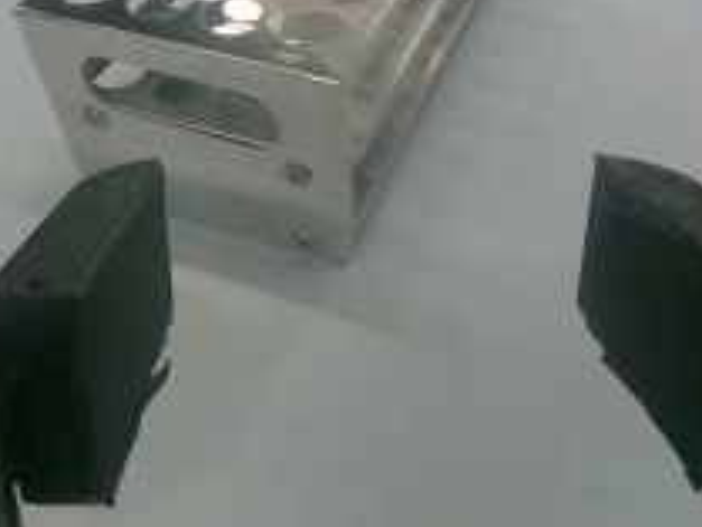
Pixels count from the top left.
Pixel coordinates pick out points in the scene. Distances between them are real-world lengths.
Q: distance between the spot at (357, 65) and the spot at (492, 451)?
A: 4.2 in.
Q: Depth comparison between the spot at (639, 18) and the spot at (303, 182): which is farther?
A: The spot at (639, 18).
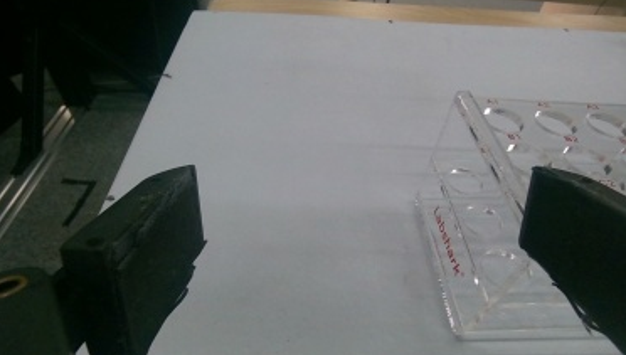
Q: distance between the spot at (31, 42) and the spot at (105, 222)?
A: 52.3 in.
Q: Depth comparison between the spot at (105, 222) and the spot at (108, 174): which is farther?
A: The spot at (108, 174).
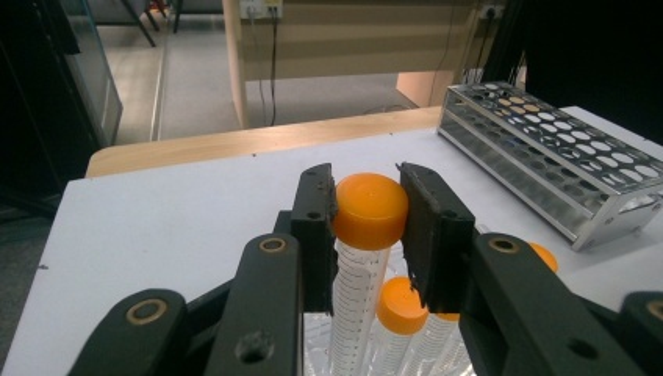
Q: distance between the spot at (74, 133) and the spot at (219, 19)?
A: 131.6 in.
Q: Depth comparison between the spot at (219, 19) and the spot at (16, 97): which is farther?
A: The spot at (219, 19).
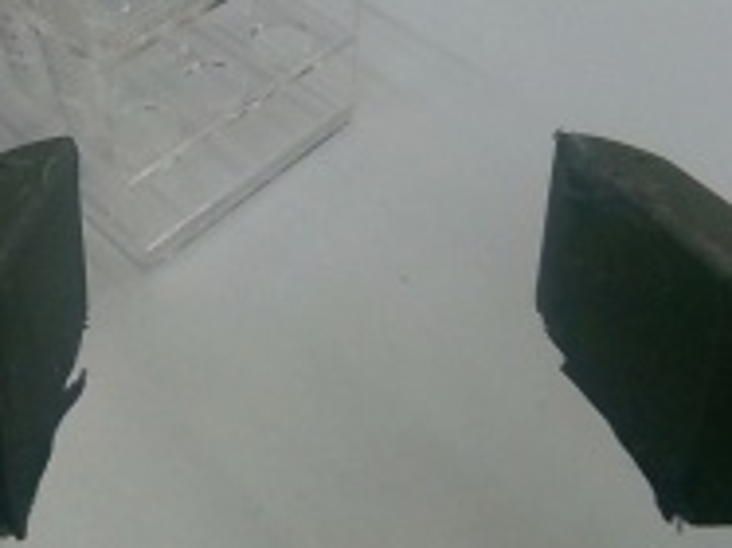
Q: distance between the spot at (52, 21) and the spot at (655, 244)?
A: 5.5 in.
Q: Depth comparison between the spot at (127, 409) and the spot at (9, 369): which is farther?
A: The spot at (127, 409).
